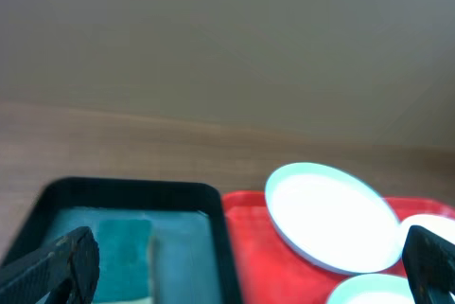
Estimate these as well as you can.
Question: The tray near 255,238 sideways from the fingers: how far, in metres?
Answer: 0.006 metres to the right.

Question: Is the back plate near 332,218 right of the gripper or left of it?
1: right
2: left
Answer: 1

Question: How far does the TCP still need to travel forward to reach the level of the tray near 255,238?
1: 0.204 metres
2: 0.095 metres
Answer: 1

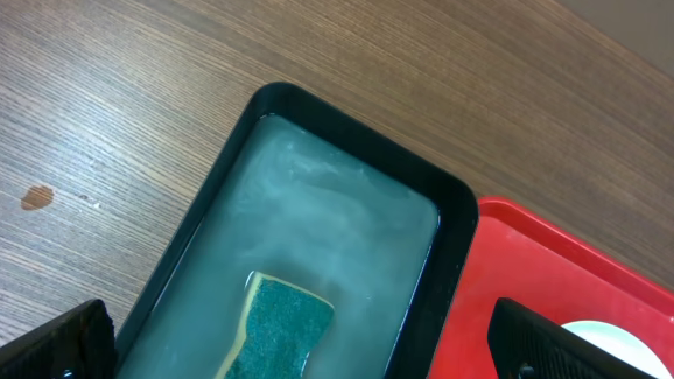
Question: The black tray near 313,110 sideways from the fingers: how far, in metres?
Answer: 0.009 metres to the right.

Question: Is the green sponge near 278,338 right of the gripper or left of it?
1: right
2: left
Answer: 2

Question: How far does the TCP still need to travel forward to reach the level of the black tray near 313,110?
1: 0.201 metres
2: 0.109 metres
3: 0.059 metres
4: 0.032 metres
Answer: 1

